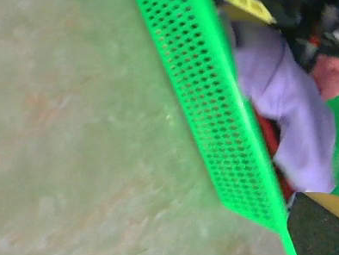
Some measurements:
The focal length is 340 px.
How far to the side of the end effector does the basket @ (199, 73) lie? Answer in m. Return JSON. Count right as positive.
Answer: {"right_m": 0.059}
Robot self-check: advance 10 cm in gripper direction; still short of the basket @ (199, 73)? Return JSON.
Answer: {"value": true}
